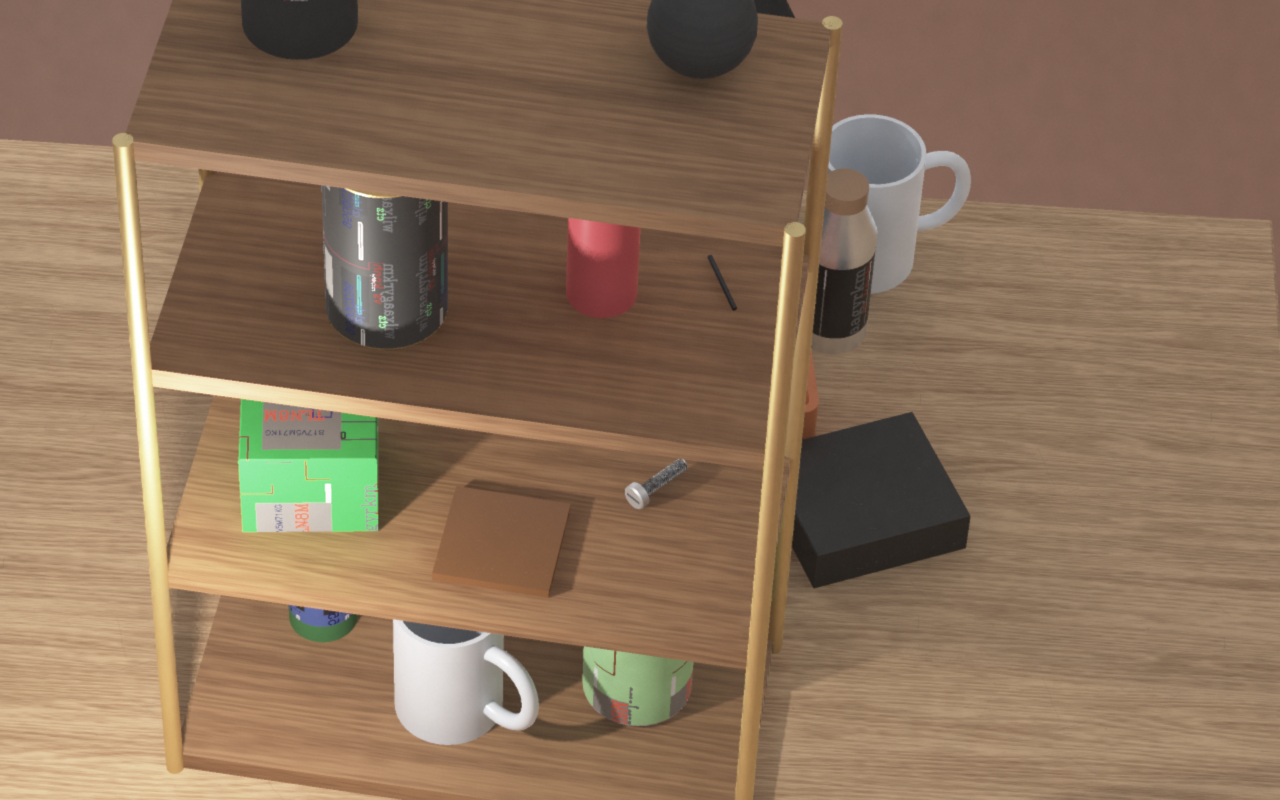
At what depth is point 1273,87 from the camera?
3760mm

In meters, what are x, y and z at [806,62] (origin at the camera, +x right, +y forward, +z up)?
(0.086, 2.037, 0.174)

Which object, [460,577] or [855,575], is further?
[855,575]

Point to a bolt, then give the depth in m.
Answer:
(654, 483), 2.268 m

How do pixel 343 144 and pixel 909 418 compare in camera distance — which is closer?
pixel 343 144

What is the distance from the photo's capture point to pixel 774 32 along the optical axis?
6.731 feet

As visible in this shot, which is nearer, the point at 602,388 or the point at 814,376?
the point at 602,388

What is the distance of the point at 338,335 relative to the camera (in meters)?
2.12

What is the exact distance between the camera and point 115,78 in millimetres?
3711

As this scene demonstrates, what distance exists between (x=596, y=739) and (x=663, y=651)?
0.570ft

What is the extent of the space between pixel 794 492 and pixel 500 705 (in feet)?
0.71

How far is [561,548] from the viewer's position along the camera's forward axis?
224.6 cm

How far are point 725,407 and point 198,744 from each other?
1.467 ft

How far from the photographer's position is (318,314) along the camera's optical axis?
2.13 meters

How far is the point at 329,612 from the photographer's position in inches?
94.03

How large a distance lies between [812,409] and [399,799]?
0.37 meters

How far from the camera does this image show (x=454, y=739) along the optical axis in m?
2.35

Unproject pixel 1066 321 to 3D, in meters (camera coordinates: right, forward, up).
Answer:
(0.284, 2.634, 0.052)
